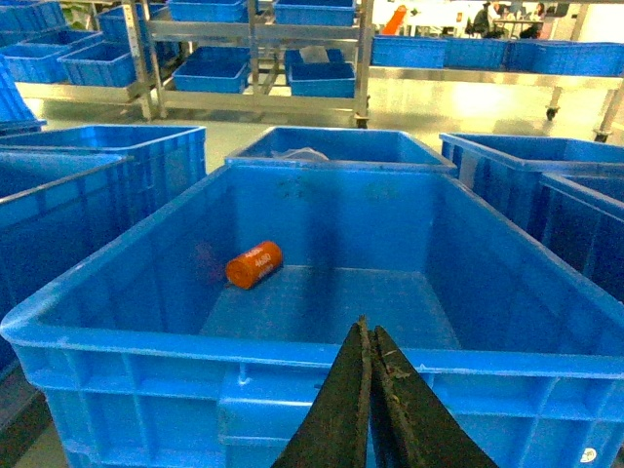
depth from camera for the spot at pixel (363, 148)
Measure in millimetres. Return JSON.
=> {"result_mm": 1007}
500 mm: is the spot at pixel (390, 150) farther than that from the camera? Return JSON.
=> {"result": true}
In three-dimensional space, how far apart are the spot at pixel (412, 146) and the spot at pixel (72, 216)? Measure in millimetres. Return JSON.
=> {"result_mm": 655}
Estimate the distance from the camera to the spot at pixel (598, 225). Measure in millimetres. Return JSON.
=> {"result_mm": 447}
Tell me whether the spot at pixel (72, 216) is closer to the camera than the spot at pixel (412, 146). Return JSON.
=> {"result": true}
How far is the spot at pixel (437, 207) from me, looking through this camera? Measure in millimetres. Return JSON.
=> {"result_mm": 559}
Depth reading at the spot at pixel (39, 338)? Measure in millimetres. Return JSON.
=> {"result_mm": 175}
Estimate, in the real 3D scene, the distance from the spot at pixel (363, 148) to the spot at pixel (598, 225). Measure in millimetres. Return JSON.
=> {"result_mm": 637}
